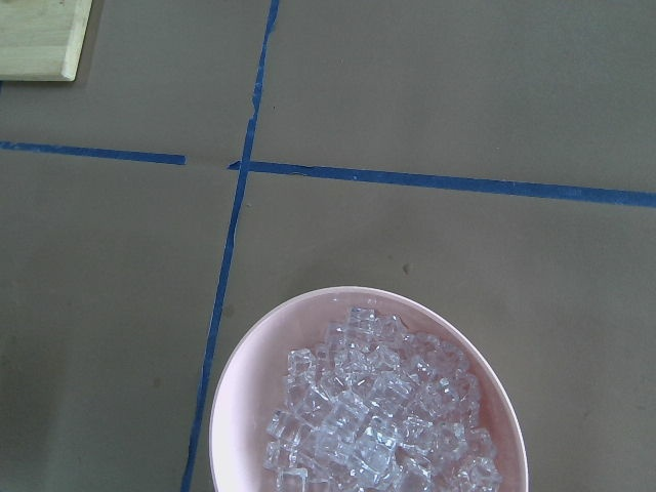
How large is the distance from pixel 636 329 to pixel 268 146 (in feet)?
1.089

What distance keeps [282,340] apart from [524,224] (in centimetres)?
20.1

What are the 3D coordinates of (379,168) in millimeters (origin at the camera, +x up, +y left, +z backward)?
(65, -43, -404)

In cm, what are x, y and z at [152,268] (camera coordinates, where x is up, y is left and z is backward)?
(-2.4, 18.2, -48.8)

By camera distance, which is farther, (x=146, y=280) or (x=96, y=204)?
(x=96, y=204)

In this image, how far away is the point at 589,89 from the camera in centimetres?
34.8

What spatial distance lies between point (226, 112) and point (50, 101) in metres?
0.261

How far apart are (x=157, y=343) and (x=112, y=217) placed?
5.89 inches

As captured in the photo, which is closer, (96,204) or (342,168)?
(342,168)

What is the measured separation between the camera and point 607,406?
0.324 m

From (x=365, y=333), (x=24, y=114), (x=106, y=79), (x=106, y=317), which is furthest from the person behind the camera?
(x=24, y=114)

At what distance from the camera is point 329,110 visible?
0.428 meters

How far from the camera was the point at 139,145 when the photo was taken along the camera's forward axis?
20.14 inches

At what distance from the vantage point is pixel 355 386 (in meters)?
0.348

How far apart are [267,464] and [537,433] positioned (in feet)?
0.655

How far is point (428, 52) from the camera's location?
1.306ft

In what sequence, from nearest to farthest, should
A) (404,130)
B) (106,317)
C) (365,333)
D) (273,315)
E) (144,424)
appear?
1. (273,315)
2. (365,333)
3. (404,130)
4. (144,424)
5. (106,317)

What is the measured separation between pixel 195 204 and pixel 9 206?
28.3 cm

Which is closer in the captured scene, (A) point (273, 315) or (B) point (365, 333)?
(A) point (273, 315)

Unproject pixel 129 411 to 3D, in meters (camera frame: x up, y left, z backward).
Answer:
(-0.169, 0.202, -0.479)

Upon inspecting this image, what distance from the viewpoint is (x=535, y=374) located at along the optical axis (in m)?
0.342

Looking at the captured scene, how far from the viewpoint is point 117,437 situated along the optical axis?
1.580 ft

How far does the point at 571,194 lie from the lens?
346 mm
